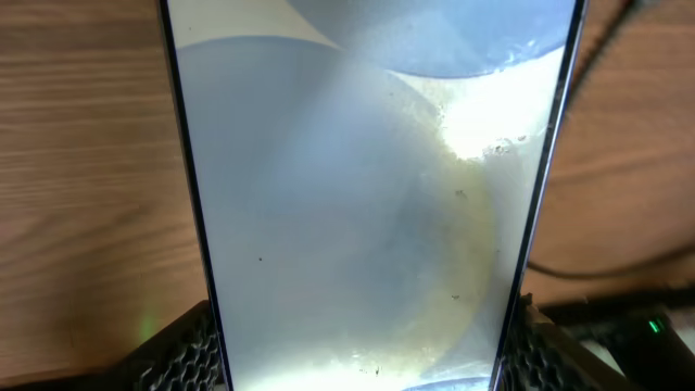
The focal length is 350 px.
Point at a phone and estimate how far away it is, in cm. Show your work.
Position in the image: (370, 109)
Edges: (191, 195), (541, 195)
Span in pixels = 541 − 191 = 350 px
True span ≈ 7.6 cm
Distance = focal length × true span / span in pixels = 350 × 7.6 / 350 = 7.6 cm
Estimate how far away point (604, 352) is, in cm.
36.6
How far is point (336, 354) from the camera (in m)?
0.093
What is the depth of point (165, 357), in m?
0.068
